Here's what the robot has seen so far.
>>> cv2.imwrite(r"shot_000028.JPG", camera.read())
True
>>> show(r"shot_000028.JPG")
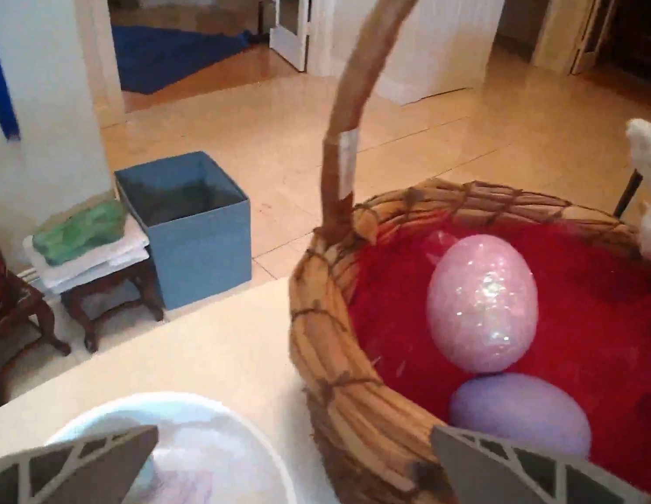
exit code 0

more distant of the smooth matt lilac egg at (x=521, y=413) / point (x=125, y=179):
point (x=125, y=179)
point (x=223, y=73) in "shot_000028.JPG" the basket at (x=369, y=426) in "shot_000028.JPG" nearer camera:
the basket at (x=369, y=426) in "shot_000028.JPG"
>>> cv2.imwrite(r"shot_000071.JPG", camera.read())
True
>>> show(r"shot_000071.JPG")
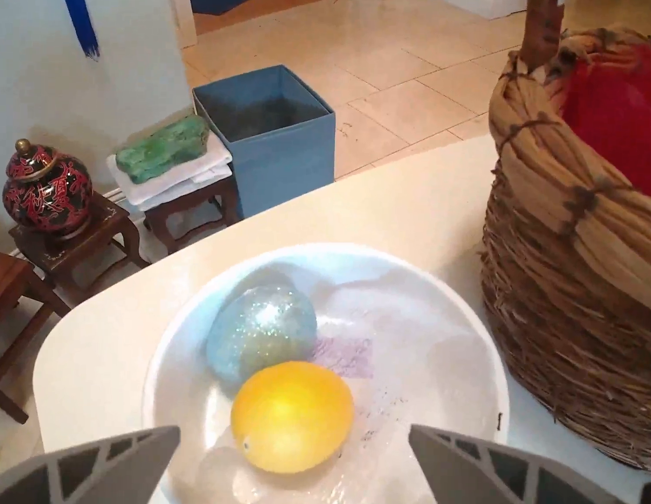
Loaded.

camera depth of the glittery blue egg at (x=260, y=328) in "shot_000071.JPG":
0.2 m
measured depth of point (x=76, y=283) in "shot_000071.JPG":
1.1 m
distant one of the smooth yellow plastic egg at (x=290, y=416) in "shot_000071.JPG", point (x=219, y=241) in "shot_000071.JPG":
point (x=219, y=241) in "shot_000071.JPG"
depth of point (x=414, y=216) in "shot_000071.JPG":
0.3 m
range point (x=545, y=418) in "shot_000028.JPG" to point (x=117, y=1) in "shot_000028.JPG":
6.1 m
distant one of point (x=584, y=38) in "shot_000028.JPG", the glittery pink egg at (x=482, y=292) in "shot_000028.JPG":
point (x=584, y=38) in "shot_000028.JPG"
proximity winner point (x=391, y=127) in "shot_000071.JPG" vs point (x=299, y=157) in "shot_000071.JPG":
point (x=299, y=157) in "shot_000071.JPG"
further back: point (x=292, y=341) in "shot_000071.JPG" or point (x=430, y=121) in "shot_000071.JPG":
point (x=430, y=121) in "shot_000071.JPG"
